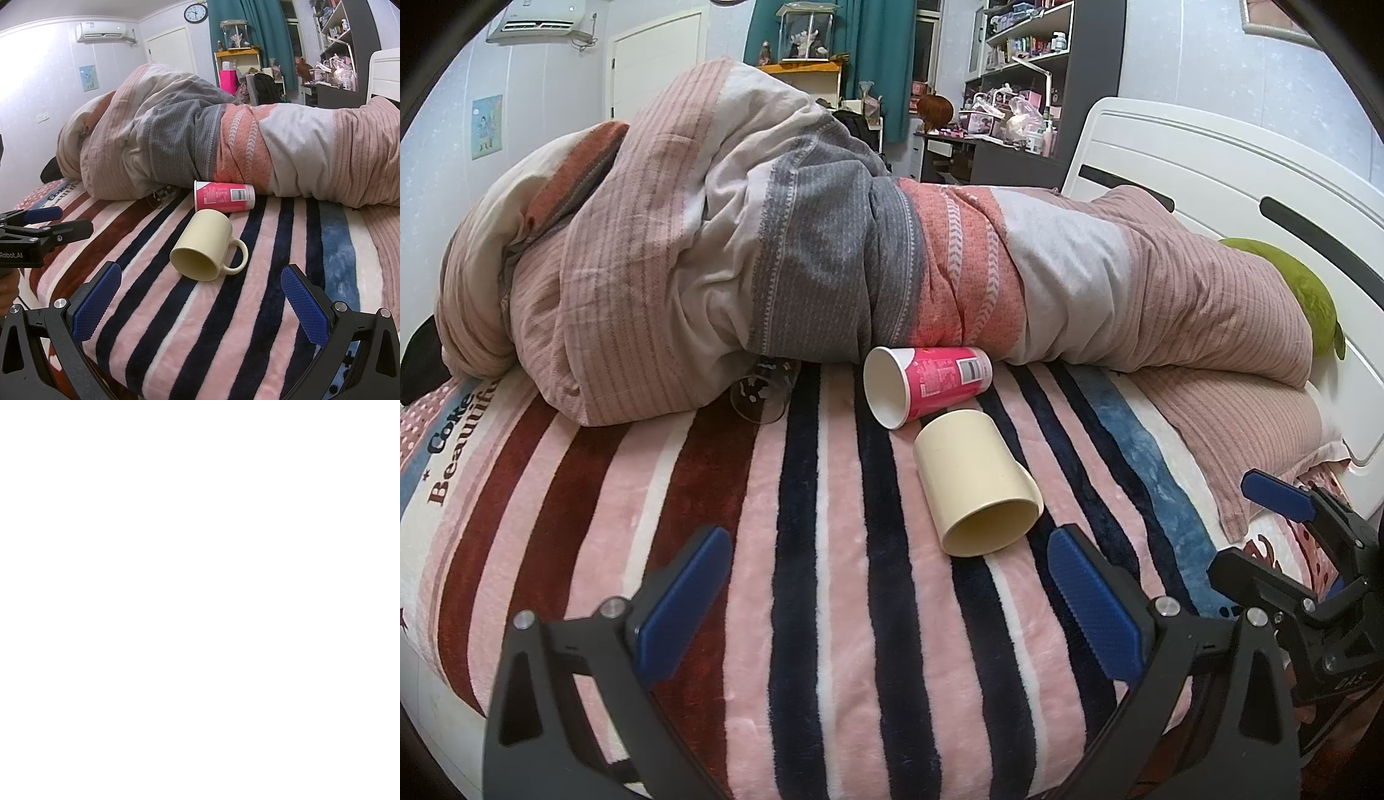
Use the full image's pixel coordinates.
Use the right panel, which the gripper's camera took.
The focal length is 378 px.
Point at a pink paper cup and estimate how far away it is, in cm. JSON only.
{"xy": [926, 384], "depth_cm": 35.6}
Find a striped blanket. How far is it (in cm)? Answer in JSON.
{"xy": [830, 553], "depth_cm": 27.7}
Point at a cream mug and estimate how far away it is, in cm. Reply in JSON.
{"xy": [974, 483], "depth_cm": 26.4}
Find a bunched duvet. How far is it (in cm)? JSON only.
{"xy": [782, 271], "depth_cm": 29.3}
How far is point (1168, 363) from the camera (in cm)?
42.3
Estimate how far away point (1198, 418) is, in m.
0.38
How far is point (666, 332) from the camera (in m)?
0.29
